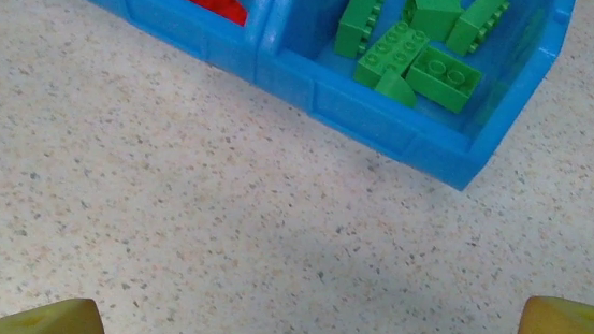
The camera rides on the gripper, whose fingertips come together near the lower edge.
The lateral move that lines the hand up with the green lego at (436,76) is 10 cm right.
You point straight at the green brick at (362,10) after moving 4 cm right and 4 cm up.
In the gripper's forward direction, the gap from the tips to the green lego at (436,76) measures 24 cm.
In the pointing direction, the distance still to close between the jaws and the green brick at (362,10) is 28 cm.
